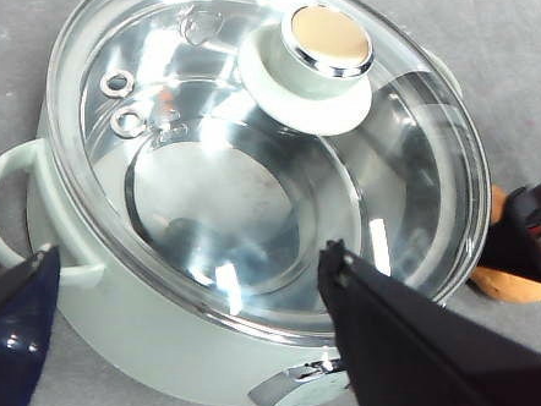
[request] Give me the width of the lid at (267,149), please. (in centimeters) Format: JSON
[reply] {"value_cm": 23.3}
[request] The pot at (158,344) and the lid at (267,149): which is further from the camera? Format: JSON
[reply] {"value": "lid"}
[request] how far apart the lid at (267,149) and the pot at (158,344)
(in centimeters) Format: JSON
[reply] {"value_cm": 19.5}
